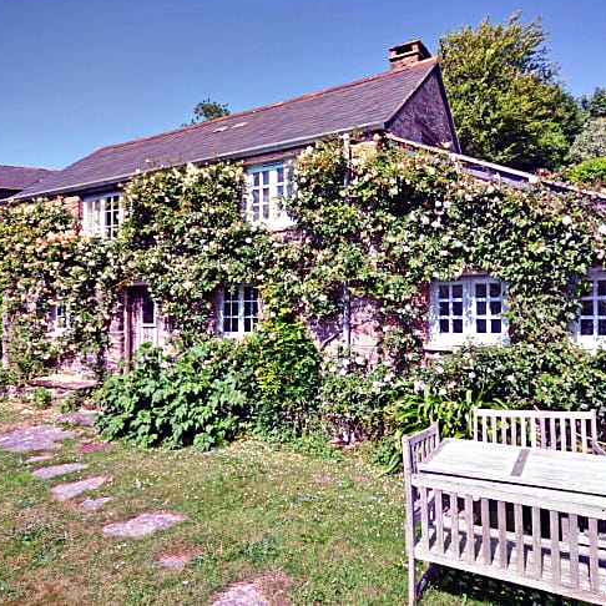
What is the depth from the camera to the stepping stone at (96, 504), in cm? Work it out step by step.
Opposite edges: (80, 503), (108, 502)
Physical size parallel to the image plane ~ 32.0 cm
Size in pixels = sqrt((108 - 80)**2 + (503 - 502)**2) = 28 px
Focal length ~ 480 px
Distance from the camera = focal length * physical size / size in pixels = 480 * 32.0 / 28 = 548.6 cm
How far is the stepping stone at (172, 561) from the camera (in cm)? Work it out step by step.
Opposite edges: (158, 561), (189, 560)
Physical size parallel to the image plane ~ 27.0 cm
Size in pixels = sqrt((189 - 158)**2 + (561 - 560)**2) = 31 px
Distance from the camera = focal length * physical size / size in pixels = 480 * 27.0 / 31 = 418.1 cm
